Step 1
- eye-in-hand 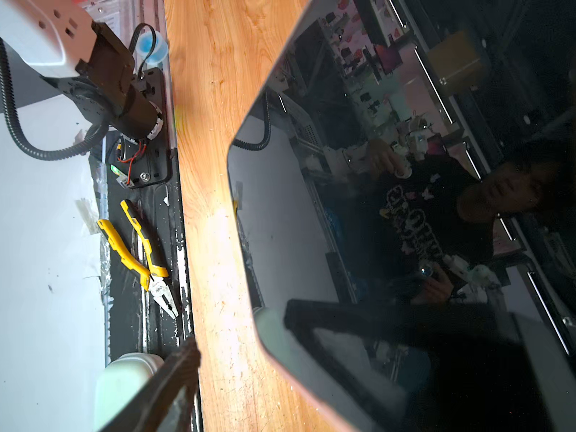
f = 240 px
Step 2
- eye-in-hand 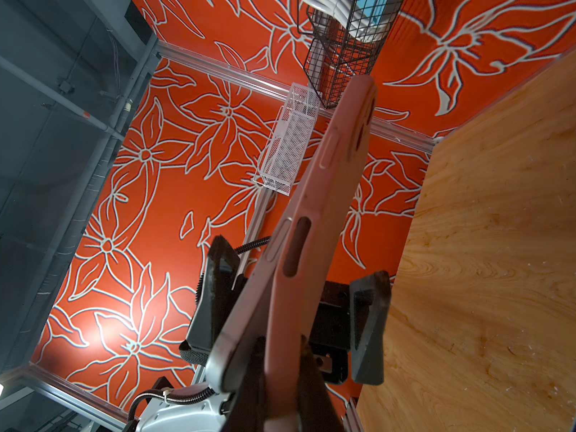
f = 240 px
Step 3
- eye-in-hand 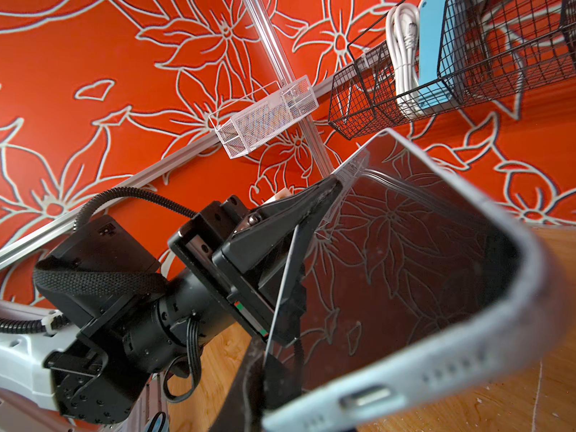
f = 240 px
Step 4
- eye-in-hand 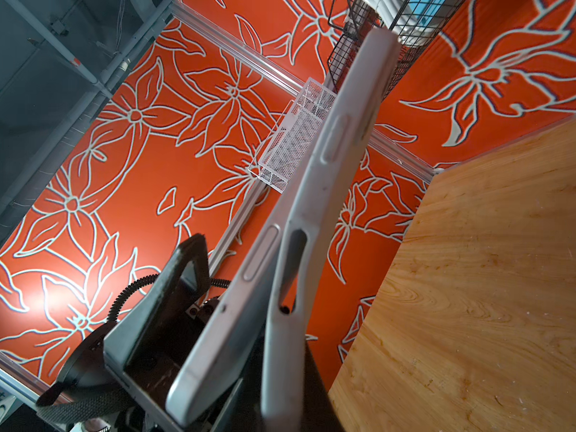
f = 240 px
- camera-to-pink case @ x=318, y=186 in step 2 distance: 9.3 centimeters.
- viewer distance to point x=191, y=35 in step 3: 62.9 centimeters.
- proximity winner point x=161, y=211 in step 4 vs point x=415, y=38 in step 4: Point x=415, y=38 in step 4.
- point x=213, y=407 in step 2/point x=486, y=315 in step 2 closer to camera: Point x=213, y=407 in step 2.
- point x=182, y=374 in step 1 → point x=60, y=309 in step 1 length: 40.9 centimeters.
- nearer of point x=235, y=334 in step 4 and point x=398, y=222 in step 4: Point x=235, y=334 in step 4.
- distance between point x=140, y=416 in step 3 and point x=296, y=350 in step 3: 69.1 centimeters.
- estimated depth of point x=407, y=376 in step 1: 5.5 centimeters.
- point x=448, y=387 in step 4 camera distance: 35.3 centimeters.
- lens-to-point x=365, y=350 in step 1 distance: 6.7 centimeters.
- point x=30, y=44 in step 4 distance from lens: 199.1 centimeters.
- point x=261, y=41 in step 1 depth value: 40.1 centimeters.
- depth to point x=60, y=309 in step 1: 34.8 centimeters.
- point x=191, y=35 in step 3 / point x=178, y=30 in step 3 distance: 3.3 centimeters.
